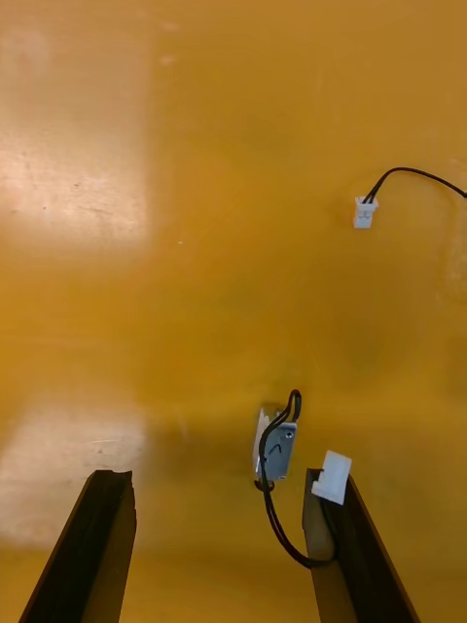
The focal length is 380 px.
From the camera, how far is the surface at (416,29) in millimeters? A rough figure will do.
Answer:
That's 102 millimetres.
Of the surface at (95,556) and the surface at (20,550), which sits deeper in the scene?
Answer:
The surface at (20,550), I'd say.
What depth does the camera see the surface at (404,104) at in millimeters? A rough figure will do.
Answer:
About 106 millimetres from the camera.
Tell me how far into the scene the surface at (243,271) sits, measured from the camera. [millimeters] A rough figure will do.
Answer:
Looks like 116 millimetres.
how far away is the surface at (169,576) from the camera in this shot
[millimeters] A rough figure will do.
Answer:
Depth: 143 millimetres.
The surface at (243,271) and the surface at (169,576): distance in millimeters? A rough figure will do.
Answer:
~119 millimetres
